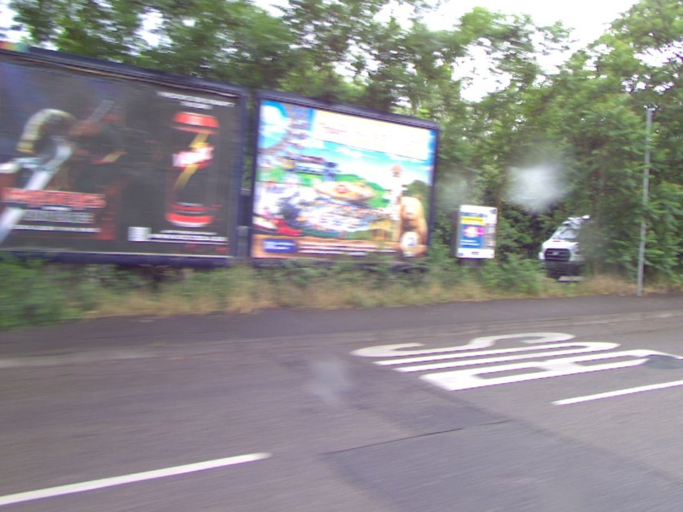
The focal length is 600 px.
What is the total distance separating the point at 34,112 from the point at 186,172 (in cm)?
222

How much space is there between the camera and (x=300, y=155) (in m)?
10.2

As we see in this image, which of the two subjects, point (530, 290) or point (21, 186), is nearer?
point (21, 186)

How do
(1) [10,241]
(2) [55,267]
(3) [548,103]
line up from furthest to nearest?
(3) [548,103] → (2) [55,267] → (1) [10,241]

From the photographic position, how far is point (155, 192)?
361 inches

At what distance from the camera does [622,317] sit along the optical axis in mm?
11082

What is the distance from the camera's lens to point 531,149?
14.8 metres

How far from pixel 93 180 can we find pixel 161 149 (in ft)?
3.59

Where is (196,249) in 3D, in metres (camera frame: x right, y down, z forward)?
(-2.29, -0.09, 9.56)

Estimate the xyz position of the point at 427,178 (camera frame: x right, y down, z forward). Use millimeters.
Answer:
(1660, -1441, 11642)

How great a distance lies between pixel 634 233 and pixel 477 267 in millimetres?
4267

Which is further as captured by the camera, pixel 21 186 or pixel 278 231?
pixel 278 231

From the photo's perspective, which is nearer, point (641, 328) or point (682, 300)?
point (641, 328)

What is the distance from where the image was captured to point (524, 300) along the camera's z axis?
11.6 metres

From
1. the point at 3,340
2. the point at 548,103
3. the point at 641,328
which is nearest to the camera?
the point at 3,340

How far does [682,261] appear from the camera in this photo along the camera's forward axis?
51.5 feet

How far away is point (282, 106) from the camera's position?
999cm

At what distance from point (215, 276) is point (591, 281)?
349 inches

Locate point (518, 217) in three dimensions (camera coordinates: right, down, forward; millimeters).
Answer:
(7414, -1564, 25149)

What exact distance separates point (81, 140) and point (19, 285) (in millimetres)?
2123

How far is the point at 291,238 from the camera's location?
10321mm

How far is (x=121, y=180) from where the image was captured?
351 inches

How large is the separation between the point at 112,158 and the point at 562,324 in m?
7.61
